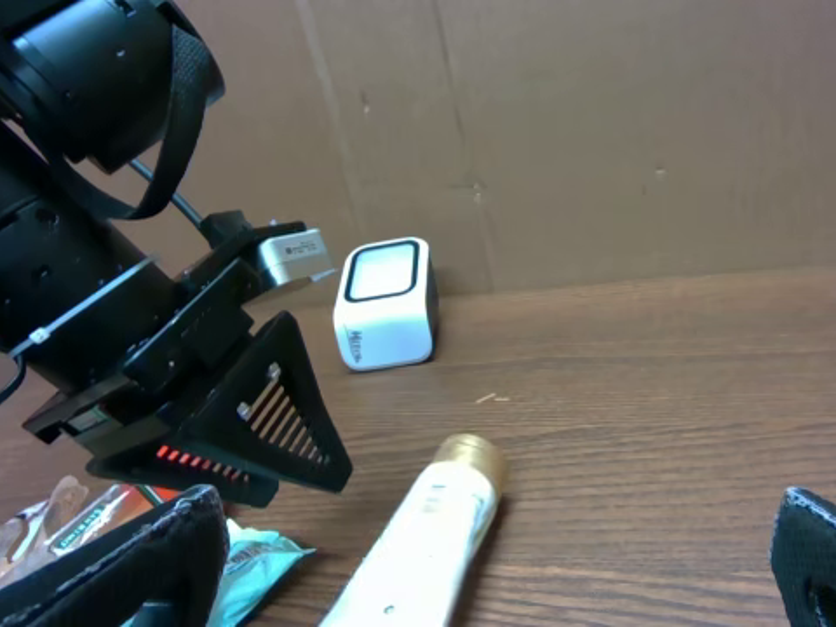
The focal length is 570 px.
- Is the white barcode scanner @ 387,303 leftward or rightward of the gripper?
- Left, that's it.
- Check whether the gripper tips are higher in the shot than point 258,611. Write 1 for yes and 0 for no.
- 1.
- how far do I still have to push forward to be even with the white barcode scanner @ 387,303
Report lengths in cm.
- I'd say 40.6 cm.
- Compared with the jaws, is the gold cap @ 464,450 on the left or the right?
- Looks like left.
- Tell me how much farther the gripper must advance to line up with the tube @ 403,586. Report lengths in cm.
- Around 11.8 cm forward.
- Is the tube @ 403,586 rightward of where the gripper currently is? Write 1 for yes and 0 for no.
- 0
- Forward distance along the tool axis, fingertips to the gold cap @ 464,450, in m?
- 0.202 m or so.
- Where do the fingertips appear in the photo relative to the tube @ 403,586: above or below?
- The fingertips appear above the tube @ 403,586 in the photo.
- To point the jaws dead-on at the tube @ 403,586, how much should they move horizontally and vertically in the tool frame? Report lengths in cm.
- In the gripper's own frame, pointing the fingers straight at the tube @ 403,586 calls for a shift of 4.5 cm left and 16.1 cm down.
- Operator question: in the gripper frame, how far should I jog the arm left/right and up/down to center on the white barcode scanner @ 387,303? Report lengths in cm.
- The gripper should go 10.4 cm left and 14.0 cm down.
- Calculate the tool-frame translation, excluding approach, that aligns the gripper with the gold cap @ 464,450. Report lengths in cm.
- To line the gripper up with the gold cap @ 464,450 in its own frame, it should move 2.1 cm left and 14.6 cm down.
